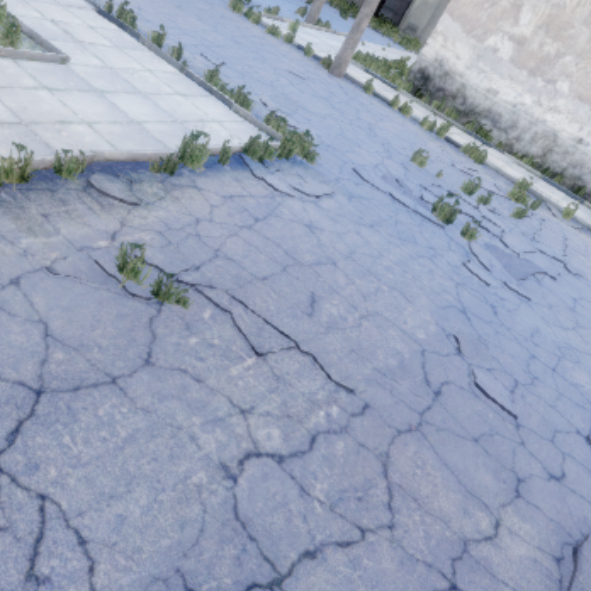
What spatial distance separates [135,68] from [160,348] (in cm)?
768

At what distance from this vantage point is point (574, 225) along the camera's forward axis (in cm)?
1611

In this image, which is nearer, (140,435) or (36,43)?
(140,435)

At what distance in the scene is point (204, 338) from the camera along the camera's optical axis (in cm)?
522

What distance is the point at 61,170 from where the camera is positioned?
619cm

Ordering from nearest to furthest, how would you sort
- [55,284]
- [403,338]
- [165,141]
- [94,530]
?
[94,530] < [55,284] < [403,338] < [165,141]

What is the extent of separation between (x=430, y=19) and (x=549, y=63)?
74.4 feet

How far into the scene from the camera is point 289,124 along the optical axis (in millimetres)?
11623

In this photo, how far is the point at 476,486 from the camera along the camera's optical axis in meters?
5.46

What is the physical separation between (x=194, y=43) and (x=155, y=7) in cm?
247

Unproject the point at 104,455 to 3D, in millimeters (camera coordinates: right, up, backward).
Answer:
(-1380, -1149, -3735)

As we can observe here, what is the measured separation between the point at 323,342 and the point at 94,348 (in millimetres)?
2571

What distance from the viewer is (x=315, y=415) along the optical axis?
16.9 ft

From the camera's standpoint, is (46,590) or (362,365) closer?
(46,590)

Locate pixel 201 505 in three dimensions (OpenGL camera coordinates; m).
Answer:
(-0.69, -1.50, -3.83)

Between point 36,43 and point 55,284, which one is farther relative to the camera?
point 36,43

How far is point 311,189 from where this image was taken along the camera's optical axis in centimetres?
937

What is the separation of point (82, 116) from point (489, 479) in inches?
278

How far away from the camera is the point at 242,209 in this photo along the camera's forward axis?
25.4 ft

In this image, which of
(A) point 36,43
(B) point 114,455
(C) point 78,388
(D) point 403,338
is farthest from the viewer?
(A) point 36,43

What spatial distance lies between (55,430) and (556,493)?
504 cm

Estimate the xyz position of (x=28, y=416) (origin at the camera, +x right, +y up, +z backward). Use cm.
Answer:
(-192, -87, -366)

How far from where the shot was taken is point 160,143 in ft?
27.0
